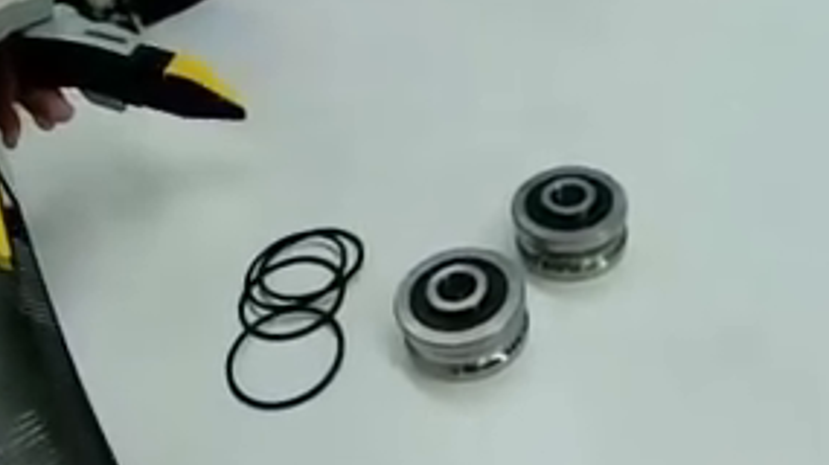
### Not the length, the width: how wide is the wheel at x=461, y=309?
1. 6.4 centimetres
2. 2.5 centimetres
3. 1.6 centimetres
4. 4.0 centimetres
4

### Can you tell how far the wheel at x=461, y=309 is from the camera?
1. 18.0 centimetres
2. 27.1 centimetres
1

